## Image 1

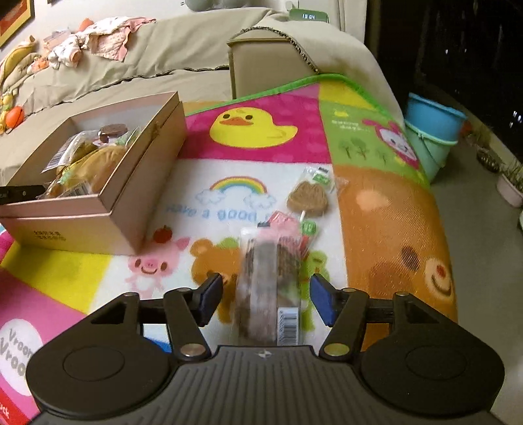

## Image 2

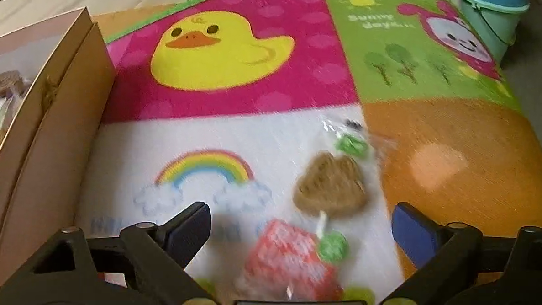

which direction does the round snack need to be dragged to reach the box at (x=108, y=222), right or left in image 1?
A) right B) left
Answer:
B
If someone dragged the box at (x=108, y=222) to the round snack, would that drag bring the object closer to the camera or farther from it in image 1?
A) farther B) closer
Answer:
A
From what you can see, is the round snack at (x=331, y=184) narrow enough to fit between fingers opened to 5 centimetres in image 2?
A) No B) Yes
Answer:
B
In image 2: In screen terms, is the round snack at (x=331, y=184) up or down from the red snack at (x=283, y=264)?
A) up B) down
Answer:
A
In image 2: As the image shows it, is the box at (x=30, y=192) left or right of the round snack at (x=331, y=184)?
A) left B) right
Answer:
A
